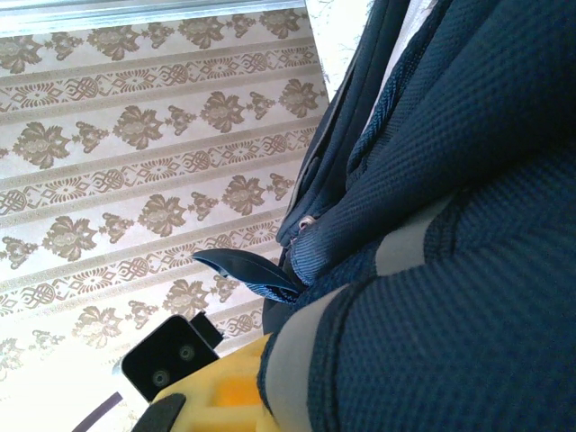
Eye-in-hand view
the surface at 223,58 distance from lens (cm) = 57.7
farther one between the surface at 175,397 and the surface at 127,339 = surface at 127,339
measured depth of the surface at 7,282 (cm) = 49.7
range to the surface at 61,328 (cm) = 51.8
the surface at 127,339 / the surface at 61,328 distance (cm) = 9.4
depth of the surface at 10,208 (cm) = 49.7
